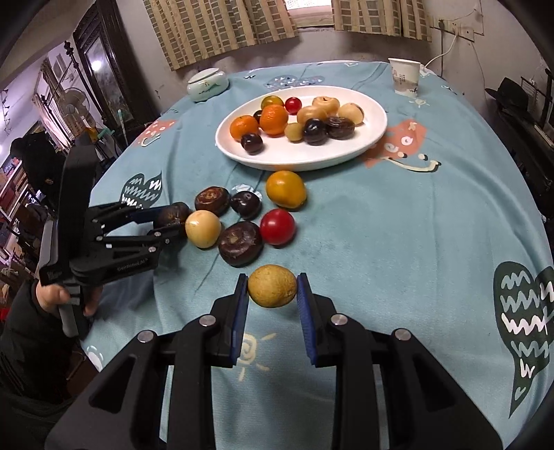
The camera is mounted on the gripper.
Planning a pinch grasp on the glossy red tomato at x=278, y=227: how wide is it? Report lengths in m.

0.032 meters

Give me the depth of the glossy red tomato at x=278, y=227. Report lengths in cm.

18.1 centimeters

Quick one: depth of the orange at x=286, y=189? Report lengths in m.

0.199 meters

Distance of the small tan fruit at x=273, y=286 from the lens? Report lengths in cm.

10.7 centimeters

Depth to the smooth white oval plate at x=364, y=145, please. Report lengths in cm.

20.2 centimeters

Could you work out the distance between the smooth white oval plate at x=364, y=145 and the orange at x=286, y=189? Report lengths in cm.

9.9 centimeters

